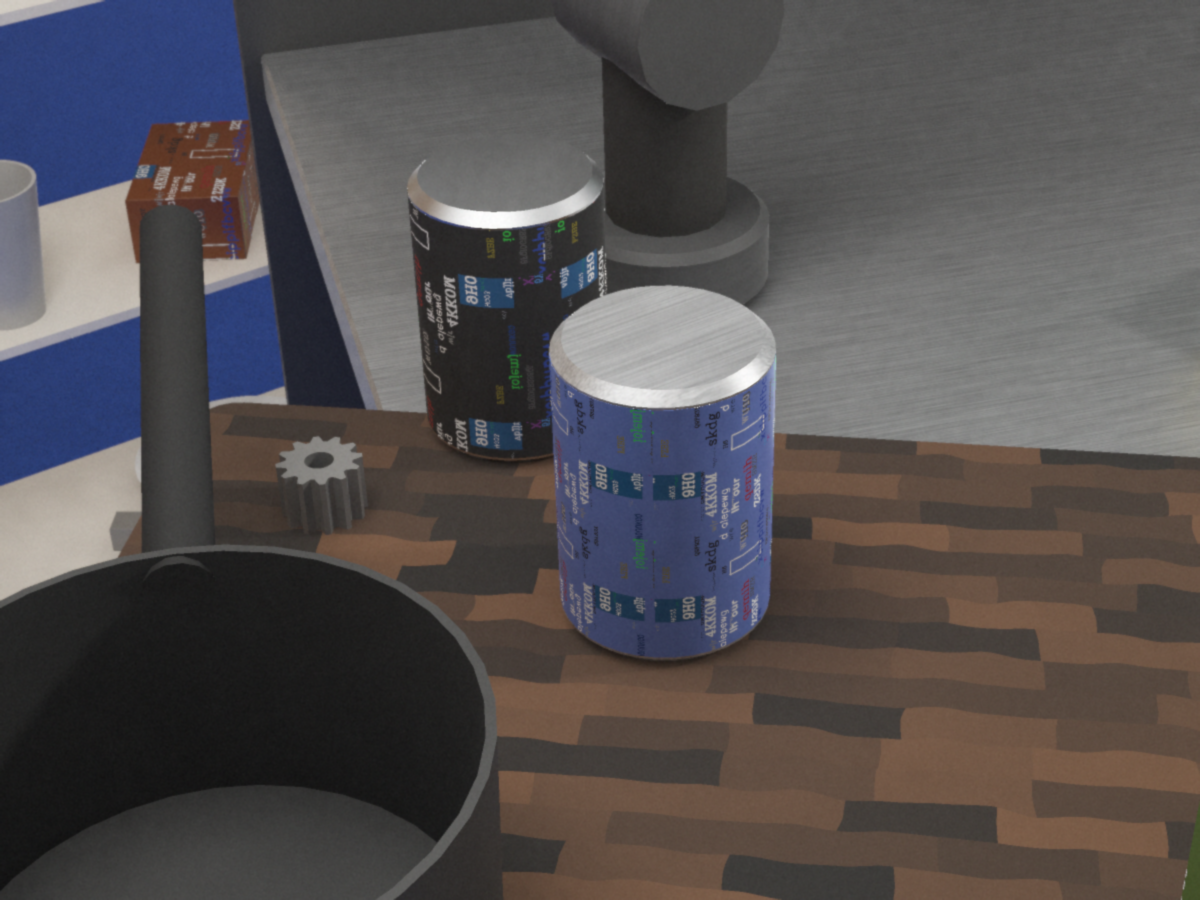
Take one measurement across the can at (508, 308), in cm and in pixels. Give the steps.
Actual span ≈ 12.7 cm
Edge pixels: (503, 134), (514, 462)
Apparent span = sqrt((514 - 503)^2 + (462 - 134)^2) = 328 px
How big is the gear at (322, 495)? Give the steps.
Actual span ≈ 3.9 cm
Edge pixels: (316, 437), (327, 534)
Apparent span = sqrt((327 - 316)^2 + (534 - 437)^2) = 98 px
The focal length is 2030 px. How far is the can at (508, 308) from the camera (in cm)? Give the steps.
Distance from the camera = focal length * actual span / apparent span = 2030 * 12.7 / 328 = 78.6 cm
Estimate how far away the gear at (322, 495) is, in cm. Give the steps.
Distance from the camera = focal length * actual span / apparent span = 2030 * 3.9 / 98 = 80.8 cm
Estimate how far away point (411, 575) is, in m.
0.74
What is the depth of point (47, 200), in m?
2.38
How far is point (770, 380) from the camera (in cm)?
65.5
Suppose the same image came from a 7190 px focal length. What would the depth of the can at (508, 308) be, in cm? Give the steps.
Distance from the camera = focal length * actual span / apparent span = 7190 * 12.7 / 328 = 278.4 cm
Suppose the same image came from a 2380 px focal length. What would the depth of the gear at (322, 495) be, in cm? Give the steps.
Distance from the camera = focal length * actual span / apparent span = 2380 * 3.9 / 98 = 94.7 cm
